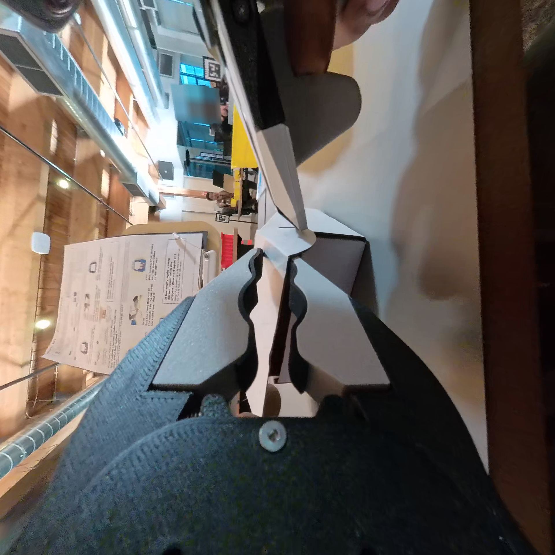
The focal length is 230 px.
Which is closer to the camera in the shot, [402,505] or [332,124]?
[402,505]

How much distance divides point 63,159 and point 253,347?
5369mm

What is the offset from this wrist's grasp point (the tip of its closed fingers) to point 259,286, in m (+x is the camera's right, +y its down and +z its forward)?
(-0.013, 0.021, 0.018)

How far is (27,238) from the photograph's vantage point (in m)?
2.78

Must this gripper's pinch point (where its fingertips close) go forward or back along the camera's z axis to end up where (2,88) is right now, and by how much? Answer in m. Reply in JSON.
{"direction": "forward", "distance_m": 2.565}

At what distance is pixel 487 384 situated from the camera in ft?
0.31

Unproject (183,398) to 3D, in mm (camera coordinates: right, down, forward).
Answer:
(-25, 32, 61)

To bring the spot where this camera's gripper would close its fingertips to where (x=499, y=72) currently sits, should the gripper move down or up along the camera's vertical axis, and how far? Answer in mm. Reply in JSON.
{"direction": "up", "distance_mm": 73}

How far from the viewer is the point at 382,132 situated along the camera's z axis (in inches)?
6.54

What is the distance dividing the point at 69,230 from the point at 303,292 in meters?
5.28

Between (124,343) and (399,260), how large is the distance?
1.687 ft

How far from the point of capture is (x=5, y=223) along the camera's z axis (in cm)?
271.8

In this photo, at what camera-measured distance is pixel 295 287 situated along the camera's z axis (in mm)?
104

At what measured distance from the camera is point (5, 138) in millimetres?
2778

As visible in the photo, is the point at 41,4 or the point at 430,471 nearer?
the point at 430,471

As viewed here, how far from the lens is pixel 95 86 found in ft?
12.91

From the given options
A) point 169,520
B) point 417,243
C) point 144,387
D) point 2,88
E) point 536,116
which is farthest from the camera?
point 2,88

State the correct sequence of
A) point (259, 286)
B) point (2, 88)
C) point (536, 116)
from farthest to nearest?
point (2, 88) > point (259, 286) > point (536, 116)

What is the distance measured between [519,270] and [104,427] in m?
0.15

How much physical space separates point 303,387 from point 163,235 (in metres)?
0.47

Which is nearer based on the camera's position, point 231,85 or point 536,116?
point 536,116

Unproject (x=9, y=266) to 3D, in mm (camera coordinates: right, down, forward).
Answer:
(-3113, -126, 2710)

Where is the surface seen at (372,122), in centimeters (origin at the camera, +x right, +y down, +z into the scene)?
(7.3, -11.9, 17.9)

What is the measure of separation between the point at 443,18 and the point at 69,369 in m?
5.33

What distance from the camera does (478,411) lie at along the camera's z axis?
0.318ft

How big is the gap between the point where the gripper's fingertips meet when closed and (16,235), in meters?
4.05

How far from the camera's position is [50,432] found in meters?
2.57
